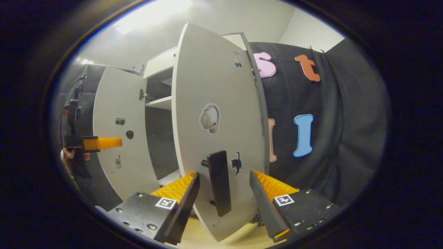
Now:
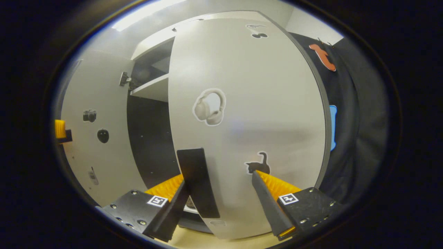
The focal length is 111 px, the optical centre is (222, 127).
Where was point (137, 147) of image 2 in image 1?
[151, 142]
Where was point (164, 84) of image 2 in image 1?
[170, 103]
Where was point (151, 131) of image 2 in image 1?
[161, 132]
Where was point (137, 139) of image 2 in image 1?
[152, 137]
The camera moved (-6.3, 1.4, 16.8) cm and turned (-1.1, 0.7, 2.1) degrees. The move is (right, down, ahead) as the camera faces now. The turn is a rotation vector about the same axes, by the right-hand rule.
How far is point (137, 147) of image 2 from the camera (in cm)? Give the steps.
In image 1: (151, 142)
Lens distortion: too large to triangulate
Estimated depth ≈ 28.9 cm
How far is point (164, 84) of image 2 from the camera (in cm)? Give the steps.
In image 1: (170, 103)
Lens distortion: too large to triangulate
Estimated depth ≈ 28.9 cm
